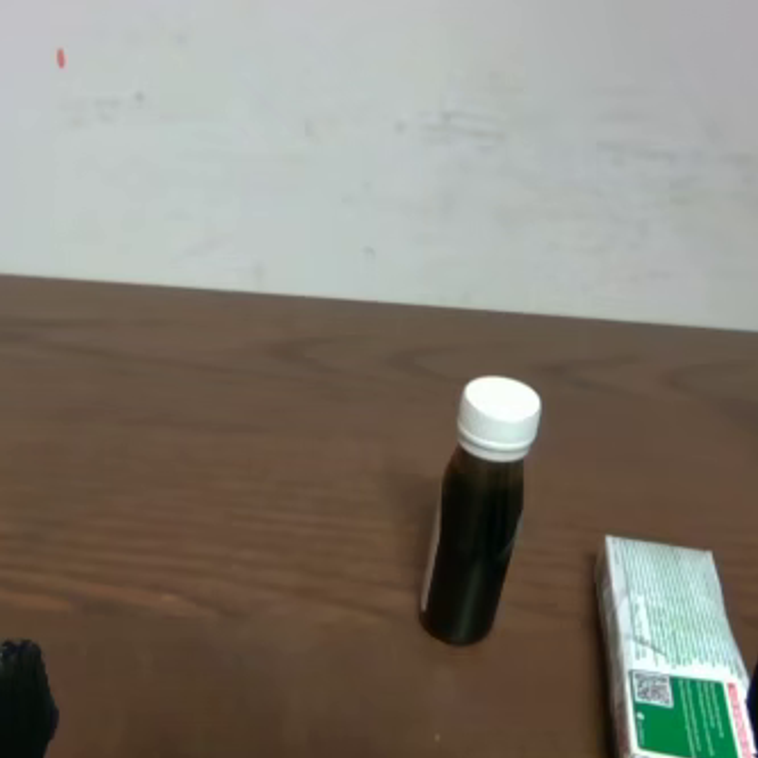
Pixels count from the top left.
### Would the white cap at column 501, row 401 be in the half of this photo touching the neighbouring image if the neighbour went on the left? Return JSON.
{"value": "no"}

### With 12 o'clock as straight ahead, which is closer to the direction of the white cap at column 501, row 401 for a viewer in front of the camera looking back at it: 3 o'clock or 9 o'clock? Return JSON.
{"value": "9 o'clock"}

